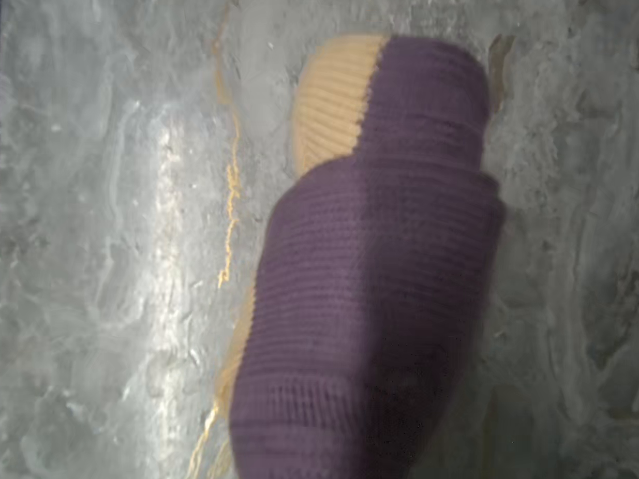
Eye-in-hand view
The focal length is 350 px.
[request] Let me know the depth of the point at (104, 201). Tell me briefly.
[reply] Looks like 11.2 cm.
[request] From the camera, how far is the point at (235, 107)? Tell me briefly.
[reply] Estimated at 11.7 cm.
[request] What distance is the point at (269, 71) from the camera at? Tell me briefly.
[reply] Somewhere near 11.9 cm.
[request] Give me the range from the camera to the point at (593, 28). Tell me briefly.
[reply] Somewhere near 12.7 cm.
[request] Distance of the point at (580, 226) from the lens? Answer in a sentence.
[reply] The depth is 11.9 cm.
